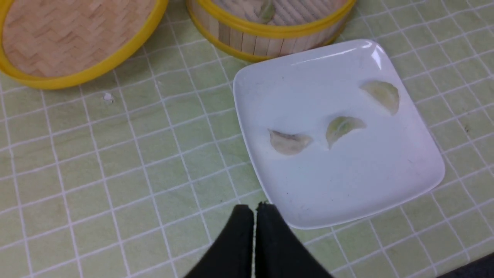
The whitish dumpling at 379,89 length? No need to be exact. around 0.05 m
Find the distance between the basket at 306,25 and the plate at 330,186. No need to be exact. around 0.21 m
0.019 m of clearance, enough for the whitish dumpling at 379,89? no
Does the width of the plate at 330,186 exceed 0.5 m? no
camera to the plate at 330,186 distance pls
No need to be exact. around 0.43 m
